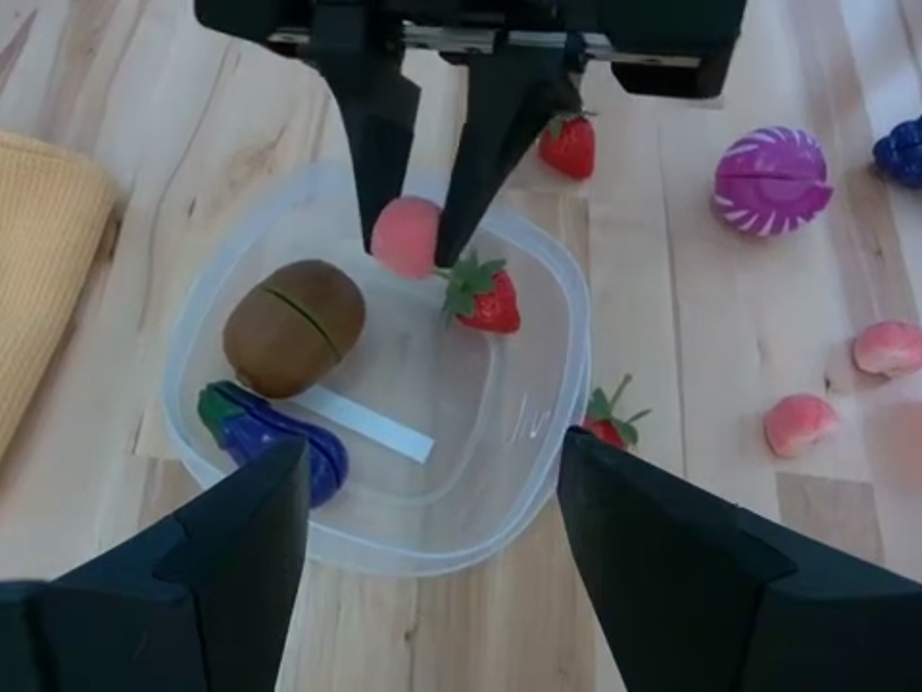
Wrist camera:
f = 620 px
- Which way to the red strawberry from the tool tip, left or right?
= right
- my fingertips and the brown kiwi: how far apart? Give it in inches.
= 6
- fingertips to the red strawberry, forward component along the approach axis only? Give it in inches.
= 7
